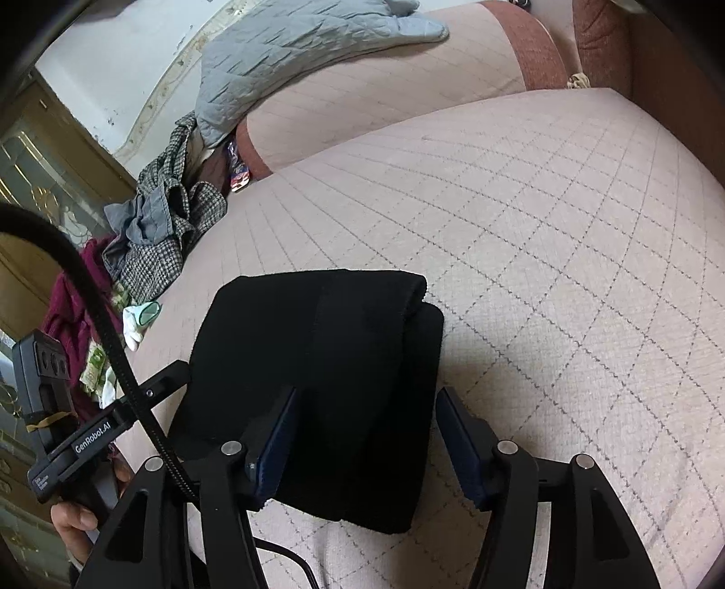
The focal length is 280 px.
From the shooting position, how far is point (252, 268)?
30.3cm

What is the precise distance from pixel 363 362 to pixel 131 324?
0.518 m

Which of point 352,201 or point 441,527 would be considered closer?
point 441,527

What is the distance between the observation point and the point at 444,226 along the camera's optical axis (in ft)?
0.686

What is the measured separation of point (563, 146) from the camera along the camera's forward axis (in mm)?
200

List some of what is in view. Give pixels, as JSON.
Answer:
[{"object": "pants", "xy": [316, 326]}]

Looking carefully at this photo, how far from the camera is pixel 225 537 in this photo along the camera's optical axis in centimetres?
4.0

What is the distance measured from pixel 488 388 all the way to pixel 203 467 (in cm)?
13.2

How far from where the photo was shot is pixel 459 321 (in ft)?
0.530

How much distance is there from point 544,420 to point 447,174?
233mm

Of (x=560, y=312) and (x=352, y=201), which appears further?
(x=352, y=201)

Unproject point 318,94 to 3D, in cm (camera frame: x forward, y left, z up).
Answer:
(42.3, 8.9, 44.1)

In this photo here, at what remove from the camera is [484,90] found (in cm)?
34.3

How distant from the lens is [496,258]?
0.565 ft

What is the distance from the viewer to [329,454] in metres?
0.109

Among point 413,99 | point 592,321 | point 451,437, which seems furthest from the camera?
point 413,99

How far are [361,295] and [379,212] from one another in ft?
0.478

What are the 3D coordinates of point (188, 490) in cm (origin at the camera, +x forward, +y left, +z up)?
(5.4, 4.7, -4.7)
